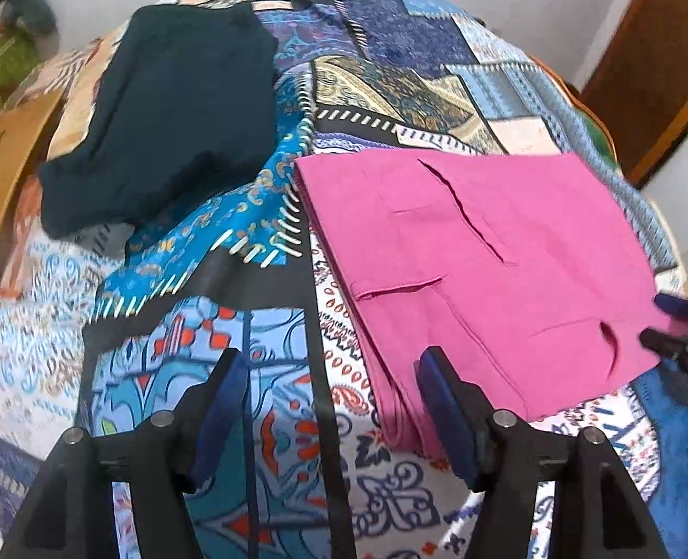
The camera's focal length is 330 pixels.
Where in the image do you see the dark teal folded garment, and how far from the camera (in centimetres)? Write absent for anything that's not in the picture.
(166, 119), 23.6 cm
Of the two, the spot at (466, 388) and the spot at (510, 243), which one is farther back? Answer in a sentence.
The spot at (510, 243) is deeper.
